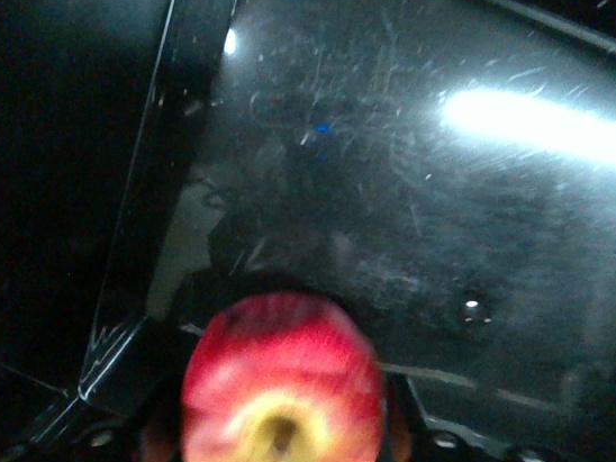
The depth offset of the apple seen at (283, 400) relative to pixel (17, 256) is -0.024m.
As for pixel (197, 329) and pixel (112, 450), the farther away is pixel (197, 329).
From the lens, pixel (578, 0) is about 0.146m away.
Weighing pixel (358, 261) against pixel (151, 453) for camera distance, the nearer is pixel (151, 453).
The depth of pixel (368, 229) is 0.172m.
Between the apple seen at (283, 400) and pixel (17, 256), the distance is 0.099m.
